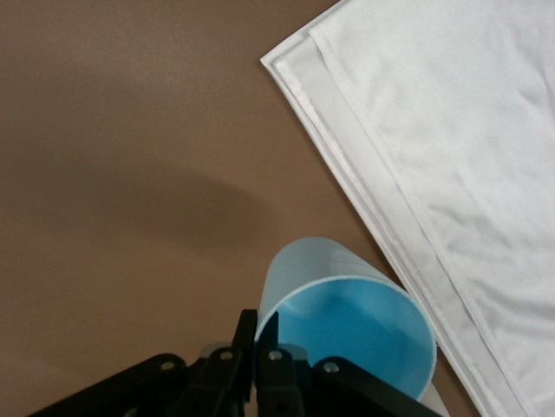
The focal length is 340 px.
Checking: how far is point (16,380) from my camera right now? About 36.5cm.
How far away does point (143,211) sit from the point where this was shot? About 31.8cm.
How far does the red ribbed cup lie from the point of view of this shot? No red ribbed cup in view, so I can't say.
